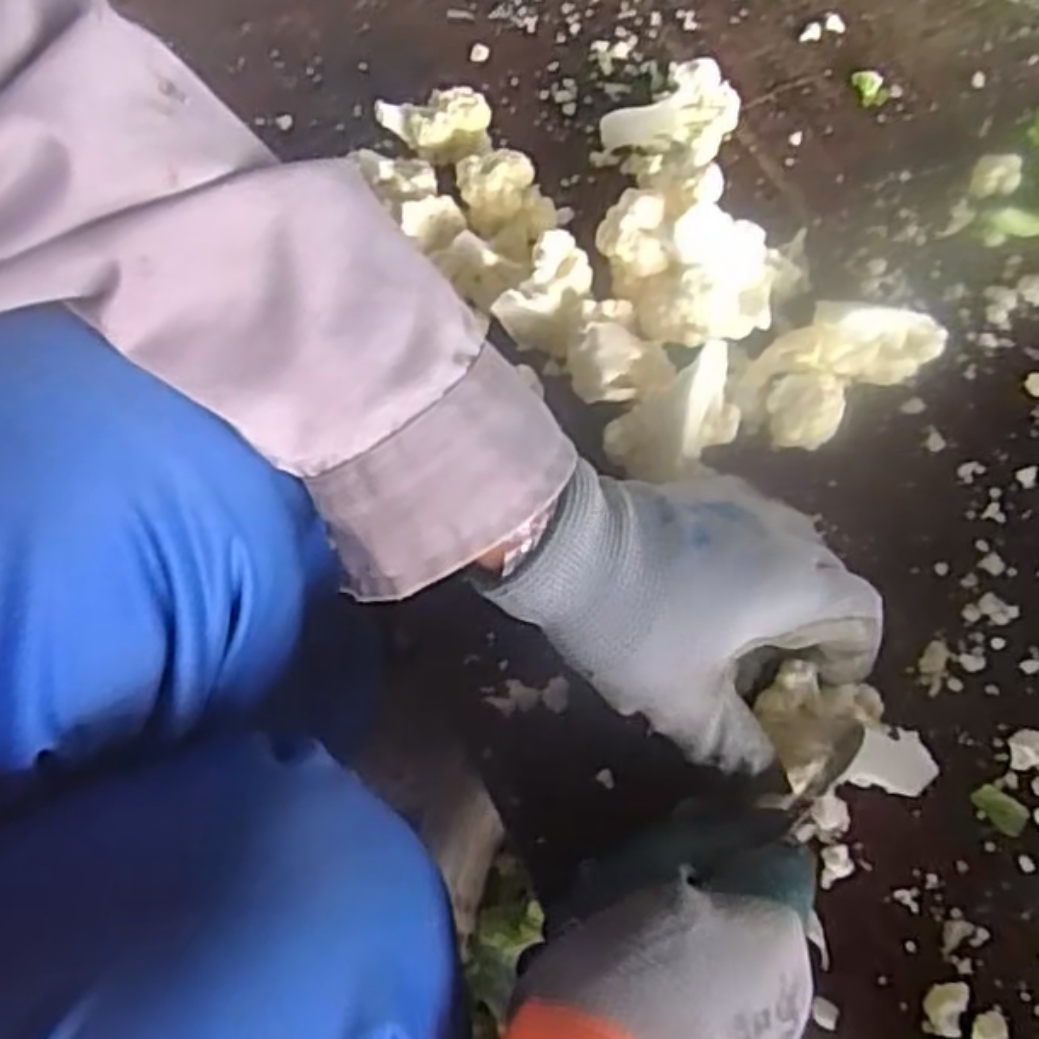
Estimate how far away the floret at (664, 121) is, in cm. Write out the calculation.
Opposite edges: (603, 154), (719, 66)
Physical span: about 7.2 cm
Span in the image = sqrt((719 - 603)^2 + (154 - 66)^2) = 146 px
Focal length: about 1000 px
Depth = focal length * physical span / span in the image = 1000 * 7.2 / 146 = 49.3 cm
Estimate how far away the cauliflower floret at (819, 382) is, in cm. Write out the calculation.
Opposite edges: (750, 430), (911, 309)
Physical span: about 8.8 cm
Span in the image = sqrt((911 - 750)^2 + (430 - 309)^2) = 201 px
Depth = focal length * physical span / span in the image = 1000 * 8.8 / 201 = 43.8 cm
